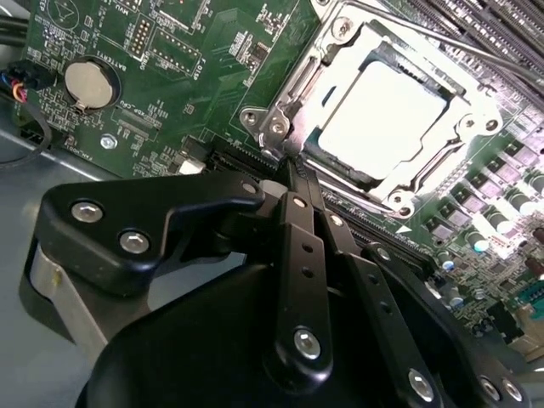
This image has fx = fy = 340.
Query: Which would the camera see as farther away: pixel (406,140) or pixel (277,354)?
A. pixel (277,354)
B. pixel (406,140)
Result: B
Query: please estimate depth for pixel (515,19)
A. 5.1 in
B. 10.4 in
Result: A
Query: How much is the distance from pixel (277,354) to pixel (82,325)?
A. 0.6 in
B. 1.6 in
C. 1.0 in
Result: B
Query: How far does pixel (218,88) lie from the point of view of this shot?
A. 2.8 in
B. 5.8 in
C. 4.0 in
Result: B
